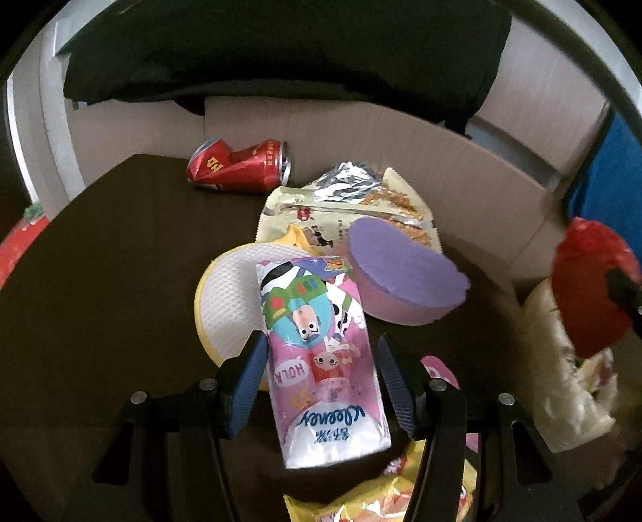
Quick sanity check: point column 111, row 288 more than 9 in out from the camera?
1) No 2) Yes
1)
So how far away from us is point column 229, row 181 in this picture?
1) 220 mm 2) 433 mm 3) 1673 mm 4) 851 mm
1)
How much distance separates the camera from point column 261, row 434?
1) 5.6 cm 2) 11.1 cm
2)
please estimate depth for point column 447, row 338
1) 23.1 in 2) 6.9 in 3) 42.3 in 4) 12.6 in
2)
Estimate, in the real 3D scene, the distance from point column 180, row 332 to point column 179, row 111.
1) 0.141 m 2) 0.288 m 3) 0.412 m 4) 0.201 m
2)
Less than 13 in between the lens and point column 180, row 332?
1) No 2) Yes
2)
